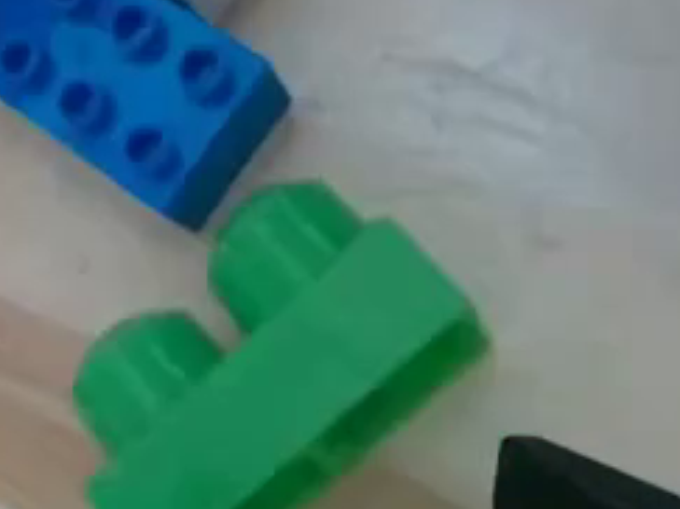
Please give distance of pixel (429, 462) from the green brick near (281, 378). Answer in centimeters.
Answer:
About 3.8 centimeters.
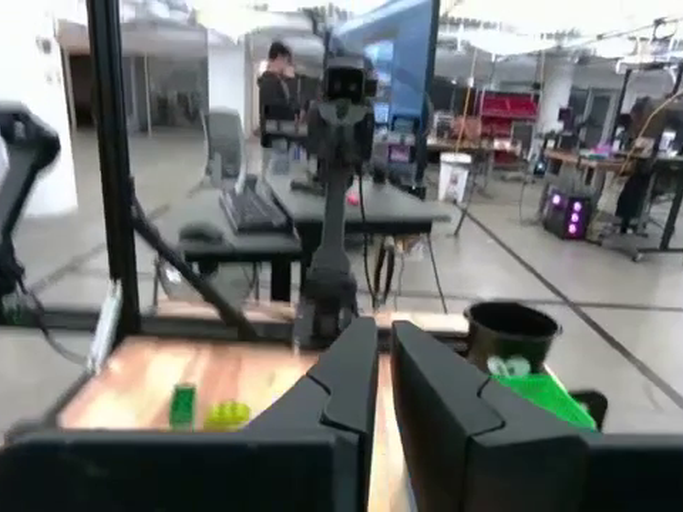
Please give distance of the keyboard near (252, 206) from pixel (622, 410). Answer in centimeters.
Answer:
About 195.2 centimeters.
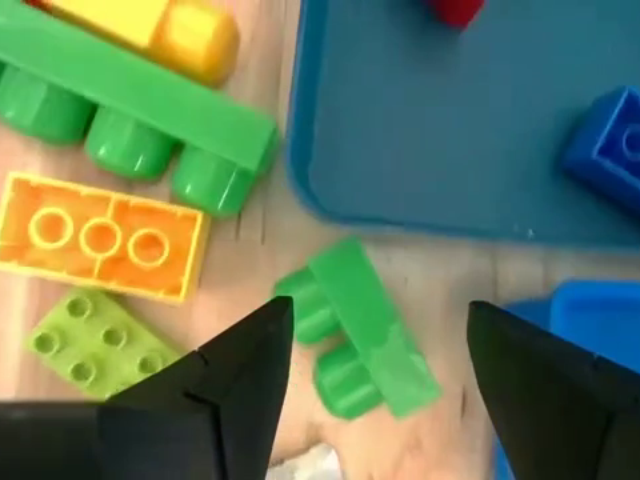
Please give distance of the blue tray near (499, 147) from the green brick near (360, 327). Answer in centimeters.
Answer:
About 10.0 centimeters.
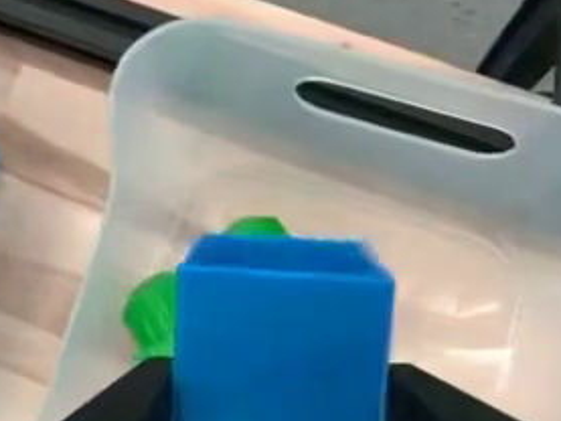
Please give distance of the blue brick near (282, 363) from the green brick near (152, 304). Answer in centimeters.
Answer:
About 10.7 centimeters.
